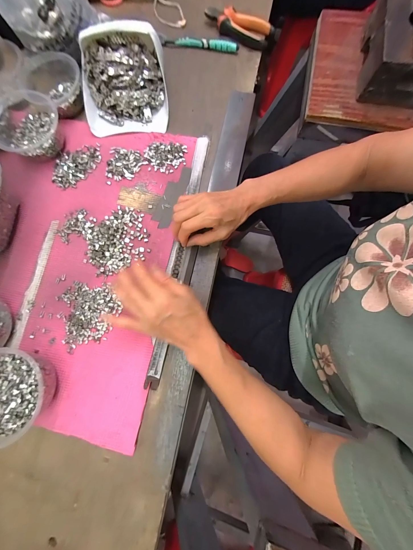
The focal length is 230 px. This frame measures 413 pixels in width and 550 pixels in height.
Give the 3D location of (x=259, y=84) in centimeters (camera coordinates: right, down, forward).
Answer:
(26.8, -99.6, 116.6)

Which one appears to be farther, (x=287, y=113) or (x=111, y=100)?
(x=287, y=113)

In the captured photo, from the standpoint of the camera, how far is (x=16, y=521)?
0.326 m

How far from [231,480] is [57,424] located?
95.4cm

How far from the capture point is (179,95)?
1.413ft

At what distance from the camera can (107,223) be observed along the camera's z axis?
1.257ft

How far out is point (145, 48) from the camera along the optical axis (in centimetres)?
40.4

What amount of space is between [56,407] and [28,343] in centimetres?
10.9

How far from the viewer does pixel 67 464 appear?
0.336m

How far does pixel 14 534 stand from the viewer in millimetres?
324

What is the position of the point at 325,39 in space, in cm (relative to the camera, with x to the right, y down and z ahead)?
(26.9, -54.3, 51.7)

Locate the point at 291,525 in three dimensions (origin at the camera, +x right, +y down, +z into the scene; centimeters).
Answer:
(14.6, 43.8, 43.2)

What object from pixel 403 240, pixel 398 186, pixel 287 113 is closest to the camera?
pixel 403 240

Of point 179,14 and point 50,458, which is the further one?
point 179,14

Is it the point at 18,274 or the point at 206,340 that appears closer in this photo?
the point at 206,340

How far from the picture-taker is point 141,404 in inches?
13.48

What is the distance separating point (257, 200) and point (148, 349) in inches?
11.09

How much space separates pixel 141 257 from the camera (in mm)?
377

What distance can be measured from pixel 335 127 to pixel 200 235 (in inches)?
16.37

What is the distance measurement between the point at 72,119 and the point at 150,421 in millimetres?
556

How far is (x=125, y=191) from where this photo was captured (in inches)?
15.72

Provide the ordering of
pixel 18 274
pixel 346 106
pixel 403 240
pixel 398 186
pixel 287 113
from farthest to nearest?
pixel 287 113, pixel 346 106, pixel 18 274, pixel 398 186, pixel 403 240

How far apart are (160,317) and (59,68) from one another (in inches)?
22.38
